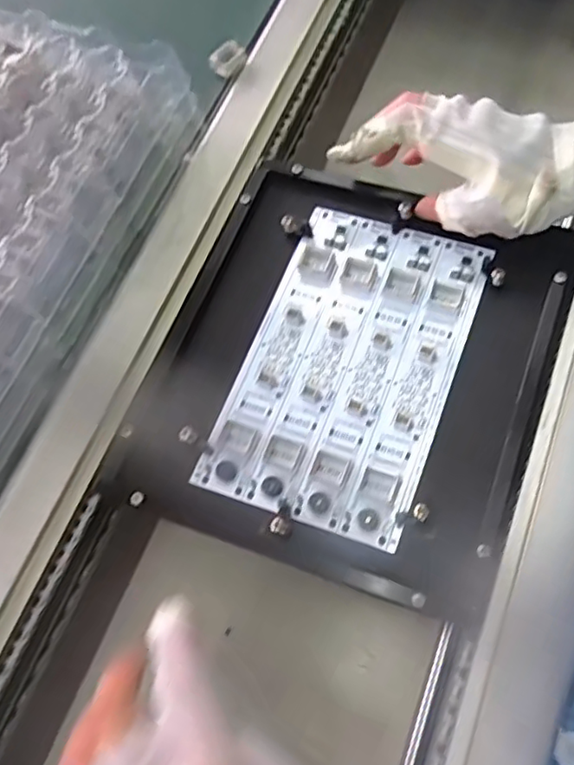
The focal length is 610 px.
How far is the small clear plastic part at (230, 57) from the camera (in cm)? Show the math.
Edges: (241, 45), (215, 75)
Actual size ≈ 3.0 cm
Size in the image = √((241 - 215)² + (75 - 45)²) = 40 px
Depth = focal length × actual size / size in the image = 610 × 3.0 / 40 = 45.8 cm
